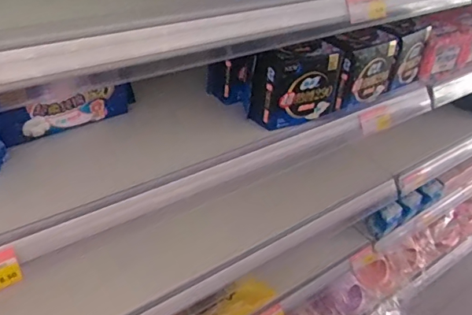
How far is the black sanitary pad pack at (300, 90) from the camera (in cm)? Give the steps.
Endpoints: (251, 83), (338, 83)
Actual size: about 12.7 cm
Size in pixels = 338 - 251 = 87 px
Focal length: about 450 px
Depth = focal length * actual size / size in pixels = 450 * 12.7 / 87 = 65.7 cm
